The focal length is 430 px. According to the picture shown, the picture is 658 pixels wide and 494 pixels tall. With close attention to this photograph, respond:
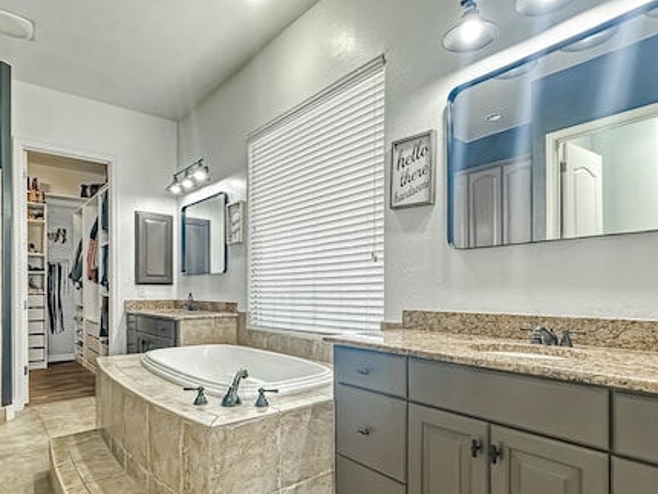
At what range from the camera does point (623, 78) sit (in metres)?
1.53

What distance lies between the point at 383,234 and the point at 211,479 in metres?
1.49

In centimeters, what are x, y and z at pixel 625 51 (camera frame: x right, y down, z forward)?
(98, -64, 154)

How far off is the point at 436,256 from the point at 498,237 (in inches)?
12.5

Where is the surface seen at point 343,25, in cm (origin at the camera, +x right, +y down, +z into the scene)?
(8, -132, 274)

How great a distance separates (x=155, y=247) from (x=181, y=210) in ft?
1.59

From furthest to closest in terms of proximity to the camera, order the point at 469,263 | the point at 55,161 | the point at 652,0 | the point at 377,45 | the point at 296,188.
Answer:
the point at 55,161 → the point at 296,188 → the point at 377,45 → the point at 469,263 → the point at 652,0

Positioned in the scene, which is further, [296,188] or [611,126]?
[296,188]

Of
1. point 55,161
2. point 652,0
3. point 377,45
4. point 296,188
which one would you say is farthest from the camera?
point 55,161

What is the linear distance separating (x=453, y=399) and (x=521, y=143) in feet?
3.58

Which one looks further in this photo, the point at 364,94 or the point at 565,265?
the point at 364,94

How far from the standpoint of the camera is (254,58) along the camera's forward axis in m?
3.56

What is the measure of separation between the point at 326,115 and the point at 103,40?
6.17ft

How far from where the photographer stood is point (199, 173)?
401cm

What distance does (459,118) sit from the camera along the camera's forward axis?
6.65 feet

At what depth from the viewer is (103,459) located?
2.00m

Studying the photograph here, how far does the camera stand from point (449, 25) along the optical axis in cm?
214

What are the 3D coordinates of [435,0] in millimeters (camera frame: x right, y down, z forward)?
(506, -1170, 2218)

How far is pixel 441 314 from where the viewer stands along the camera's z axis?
2011 mm

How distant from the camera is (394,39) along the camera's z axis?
7.89 feet

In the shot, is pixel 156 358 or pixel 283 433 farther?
pixel 156 358

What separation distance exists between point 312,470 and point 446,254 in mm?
1126

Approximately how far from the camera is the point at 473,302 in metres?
1.90
